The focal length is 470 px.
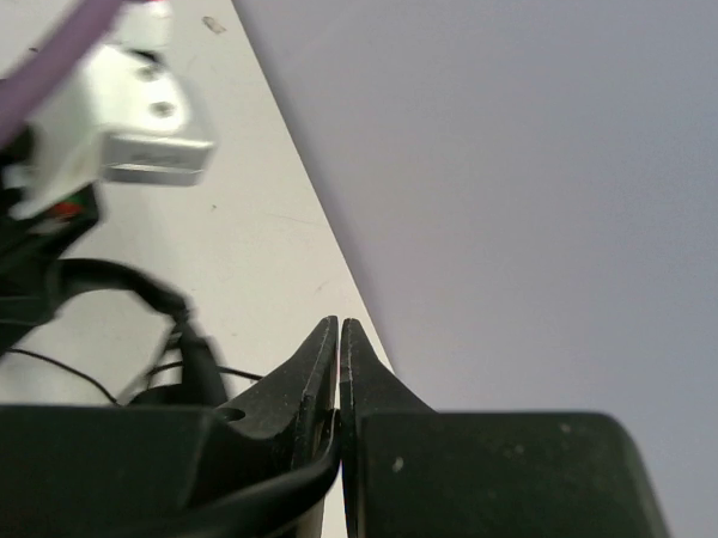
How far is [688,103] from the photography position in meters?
0.399

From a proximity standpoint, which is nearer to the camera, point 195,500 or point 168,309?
point 195,500

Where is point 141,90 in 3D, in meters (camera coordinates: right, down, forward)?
(-0.081, -0.067, 0.175)

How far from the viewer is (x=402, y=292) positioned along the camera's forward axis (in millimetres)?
648

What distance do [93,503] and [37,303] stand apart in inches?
10.63

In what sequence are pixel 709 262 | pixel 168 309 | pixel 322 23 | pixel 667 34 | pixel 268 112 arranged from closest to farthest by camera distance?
pixel 168 309 < pixel 667 34 < pixel 709 262 < pixel 322 23 < pixel 268 112

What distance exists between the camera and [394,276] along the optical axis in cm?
65.0

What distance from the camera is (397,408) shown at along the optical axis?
78 millimetres

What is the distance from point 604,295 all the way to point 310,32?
1.588 feet

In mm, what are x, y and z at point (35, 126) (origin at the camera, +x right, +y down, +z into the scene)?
(-126, -56, 181)

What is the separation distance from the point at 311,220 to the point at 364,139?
0.133 meters

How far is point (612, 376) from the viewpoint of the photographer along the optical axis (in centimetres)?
50.5

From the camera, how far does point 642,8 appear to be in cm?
39.9

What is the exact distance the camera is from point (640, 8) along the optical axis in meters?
0.400

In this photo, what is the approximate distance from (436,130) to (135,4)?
416 mm

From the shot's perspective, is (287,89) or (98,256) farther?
(287,89)

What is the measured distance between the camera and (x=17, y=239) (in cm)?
18.3

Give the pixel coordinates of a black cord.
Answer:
[277,490]
